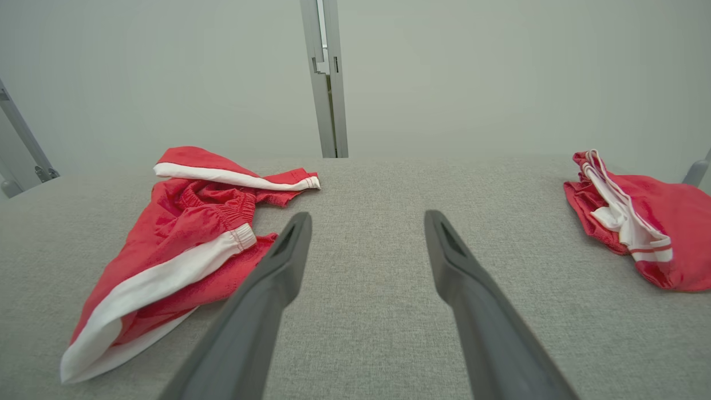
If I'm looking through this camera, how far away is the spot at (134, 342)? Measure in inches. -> 8.3in
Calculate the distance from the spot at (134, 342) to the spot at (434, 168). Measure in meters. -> 0.390m
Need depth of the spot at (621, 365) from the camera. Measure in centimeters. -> 17.7cm
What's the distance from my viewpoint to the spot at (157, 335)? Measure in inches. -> 8.5in
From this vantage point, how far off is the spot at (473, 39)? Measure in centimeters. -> 61.5cm
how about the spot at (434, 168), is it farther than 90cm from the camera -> No
